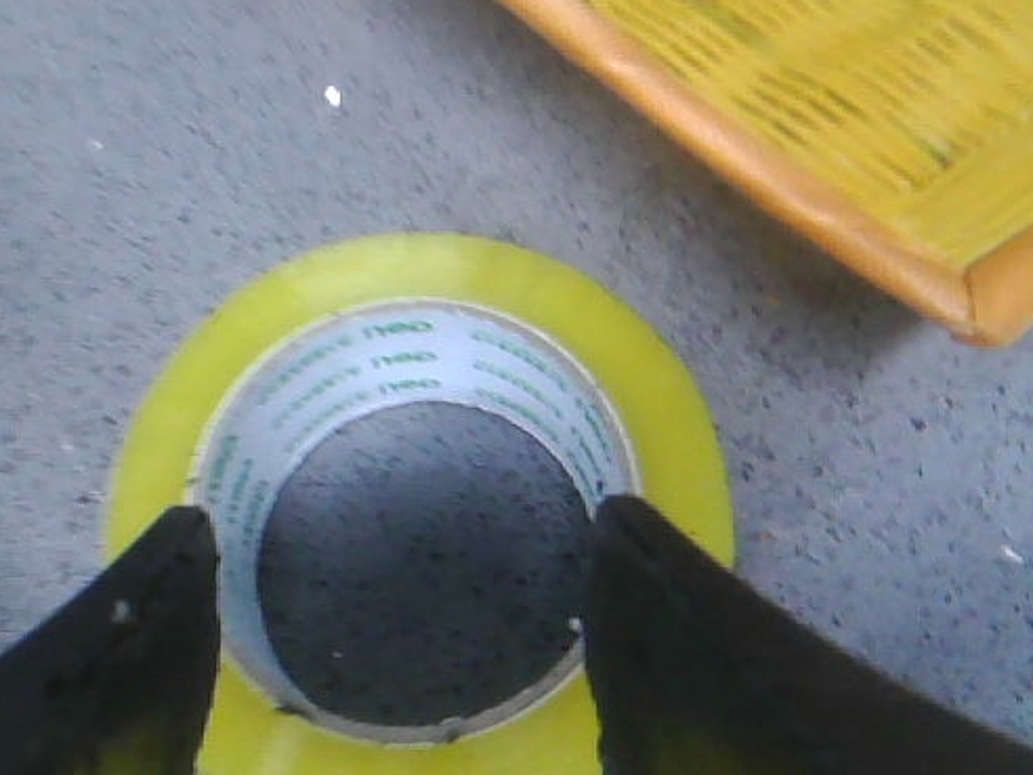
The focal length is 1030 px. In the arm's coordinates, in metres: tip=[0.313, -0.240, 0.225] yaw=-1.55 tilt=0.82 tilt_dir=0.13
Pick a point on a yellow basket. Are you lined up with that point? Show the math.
Yellow basket: at (842, 34)
Spot straight below the gripper: (426, 722)
Offset right in the image ≈ 0.103 m
Offset up in the image ≈ 0.164 m
Image right, in the arm's axes = (cos(yaw), sin(yaw)) = (cos(-1.55), sin(-1.55)) = (0.021, -1.000)
Image up, in the arm's axes = (-sin(yaw), cos(yaw)) = (1.000, 0.021)
Move = offset right * image right + offset up * image up = 0.103 * (0.021, -1.000) + 0.164 * (1.000, 0.021) = (0.166, -0.100) m
Goal = tip + move = (0.313, -0.240) + (0.166, -0.100) = (0.479, -0.340) m
Distance to move = sqrt(0.166^2 + (-0.100)^2) = 0.194 m
Lined up (within 0.02 m)? 0.194 >= 0.02, so no
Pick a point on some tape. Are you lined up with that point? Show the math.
Tape: at (362, 328)
Spot straight below the gripper: (426, 722)
Offset right in the image ≈ -0.012 m
Offset up in the image ≈ 0.069 m
Image right, in the arm's axes = (cos(yaw), sin(yaw)) = (cos(-1.55), sin(-1.55)) = (0.021, -1.000)
Image up, in the arm's axes = (-sin(yaw), cos(yaw)) = (1.000, 0.021)
Move = offset right * image right + offset up * image up = -0.012 * (0.021, -1.000) + 0.069 * (1.000, 0.021) = (0.069, 0.013) m
Goal = tip + move = (0.313, -0.240) + (0.069, 0.013) = (0.382, -0.227) m
Distance to move = sqrt(0.069^2 + 0.013^2) = 0.070 m
Lined up (within 0.02 m)? 0.070 >= 0.02, so no
